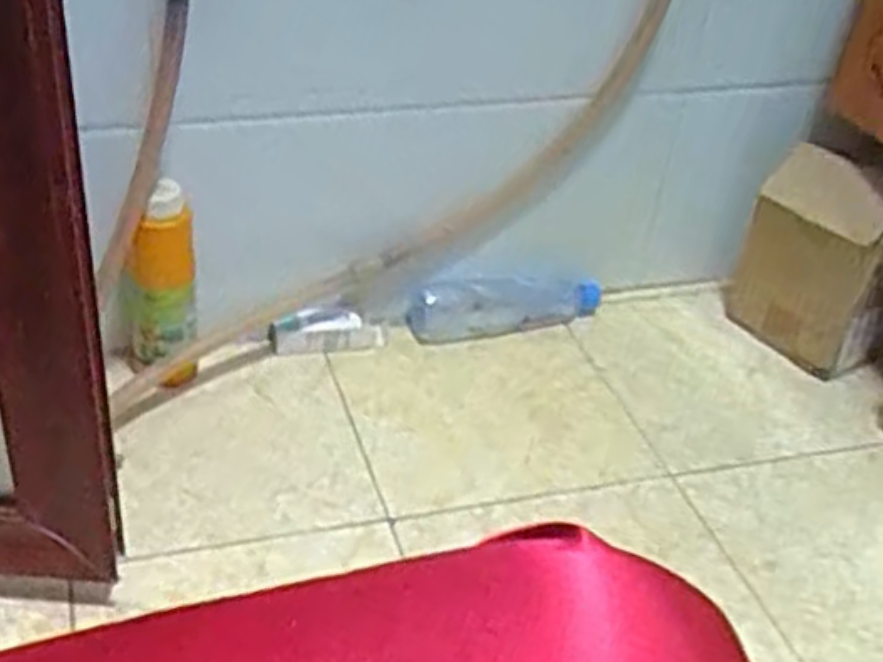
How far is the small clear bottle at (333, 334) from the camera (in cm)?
123.7
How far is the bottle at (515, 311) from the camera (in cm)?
126.6
